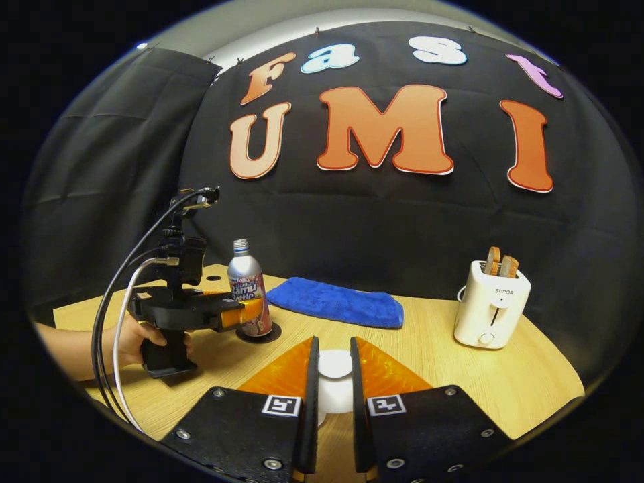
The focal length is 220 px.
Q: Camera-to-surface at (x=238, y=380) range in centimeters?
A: About 24.3cm.
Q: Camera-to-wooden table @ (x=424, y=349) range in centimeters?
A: About 32.5cm.
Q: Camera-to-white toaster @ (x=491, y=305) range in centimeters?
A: About 26.2cm.
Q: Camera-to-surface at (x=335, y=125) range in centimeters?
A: About 54.4cm.
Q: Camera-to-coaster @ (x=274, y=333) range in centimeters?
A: About 39.5cm.
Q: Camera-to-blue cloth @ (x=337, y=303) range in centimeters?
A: About 51.2cm.
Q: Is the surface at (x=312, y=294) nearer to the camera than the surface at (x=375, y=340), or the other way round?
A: The surface at (x=375, y=340).
